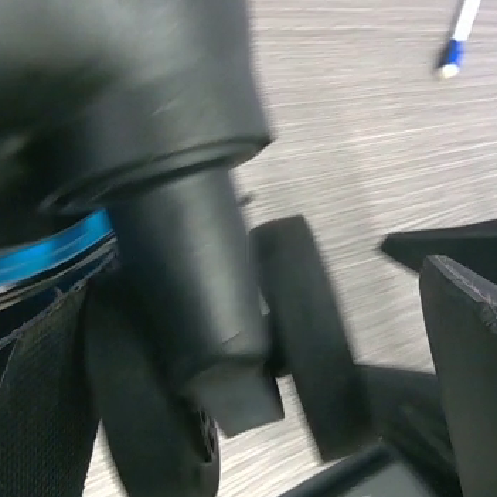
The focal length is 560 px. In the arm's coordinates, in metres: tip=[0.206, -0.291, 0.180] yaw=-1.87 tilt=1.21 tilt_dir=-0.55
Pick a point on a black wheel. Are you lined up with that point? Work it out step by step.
Black wheel: at (163, 442)
Where the gripper would land if lowered straight down: (100, 303)
Error right in the image ≈ -0.038 m (as if seen from straight overhead; perspective puts the point's pixel right of the landing spot)
Error up in the image ≈ -0.038 m
Image right, in the arm's axes = (cos(yaw), sin(yaw)) = (cos(-1.87), sin(-1.87)) = (-0.295, -0.956)
Image up, in the arm's axes = (-sin(yaw), cos(yaw)) = (0.956, -0.295)
Move = error right × image right + error up × image up = -0.038 × (-0.295, -0.956) + (-0.038) × (0.956, -0.295) = (-0.025, 0.048) m
Target = tip + move = (0.206, -0.291) + (-0.025, 0.048) = (0.181, -0.243) m
Distance to move = √((-0.025)² + 0.048²) = 0.054 m
Lined up (within 0.02 m)? 0.054 ≥ 0.02, so no
